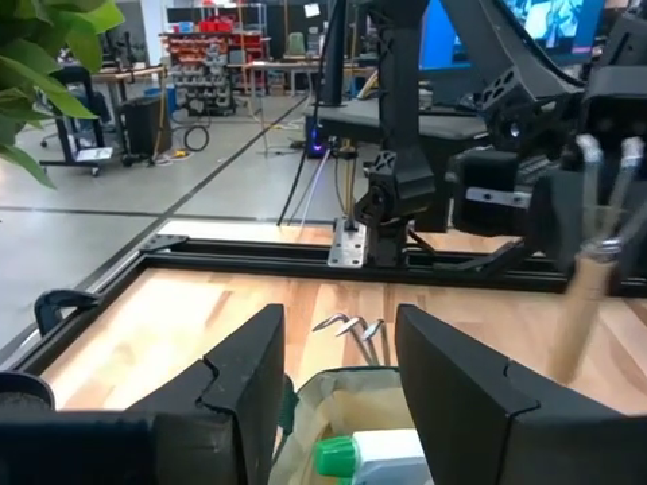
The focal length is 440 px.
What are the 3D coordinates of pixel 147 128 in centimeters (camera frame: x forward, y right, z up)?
(441.6, -181.9, 117.5)

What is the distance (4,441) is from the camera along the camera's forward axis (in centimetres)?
3.4

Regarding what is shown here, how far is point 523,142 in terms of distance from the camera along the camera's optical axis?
15.08 inches

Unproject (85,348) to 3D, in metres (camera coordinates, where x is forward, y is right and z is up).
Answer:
(0.488, -0.275, -0.122)

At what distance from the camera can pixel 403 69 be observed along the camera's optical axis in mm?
518

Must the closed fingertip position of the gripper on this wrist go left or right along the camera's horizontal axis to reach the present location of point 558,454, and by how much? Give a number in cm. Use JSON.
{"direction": "right", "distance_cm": 2.2}

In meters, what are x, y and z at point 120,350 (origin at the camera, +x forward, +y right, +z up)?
(0.486, -0.233, -0.124)

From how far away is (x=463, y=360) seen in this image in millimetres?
76

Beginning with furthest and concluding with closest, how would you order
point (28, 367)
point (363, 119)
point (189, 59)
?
1. point (189, 59)
2. point (363, 119)
3. point (28, 367)

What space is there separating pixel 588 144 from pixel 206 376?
0.301 m

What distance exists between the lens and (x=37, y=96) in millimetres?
199

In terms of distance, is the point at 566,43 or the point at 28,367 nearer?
the point at 28,367

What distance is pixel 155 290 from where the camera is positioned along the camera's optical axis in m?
0.600

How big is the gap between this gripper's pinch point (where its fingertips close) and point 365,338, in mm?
407

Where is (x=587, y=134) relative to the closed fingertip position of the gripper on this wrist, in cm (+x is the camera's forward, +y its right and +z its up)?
(17.8, 16.4, 9.0)

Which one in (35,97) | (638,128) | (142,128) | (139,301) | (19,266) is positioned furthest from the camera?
(142,128)

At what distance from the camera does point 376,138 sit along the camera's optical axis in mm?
1001

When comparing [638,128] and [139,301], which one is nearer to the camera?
[638,128]

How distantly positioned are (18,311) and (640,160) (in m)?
2.483

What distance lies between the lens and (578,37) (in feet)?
3.615

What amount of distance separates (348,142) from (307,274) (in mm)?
587

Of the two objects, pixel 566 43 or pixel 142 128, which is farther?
pixel 142 128

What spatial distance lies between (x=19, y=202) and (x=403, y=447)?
4.103 meters

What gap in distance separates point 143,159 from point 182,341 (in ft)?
14.418

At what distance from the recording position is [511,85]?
389mm

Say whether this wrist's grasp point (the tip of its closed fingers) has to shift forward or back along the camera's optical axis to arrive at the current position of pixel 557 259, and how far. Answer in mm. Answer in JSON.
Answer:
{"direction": "forward", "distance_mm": 149}

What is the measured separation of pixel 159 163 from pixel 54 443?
468.2cm
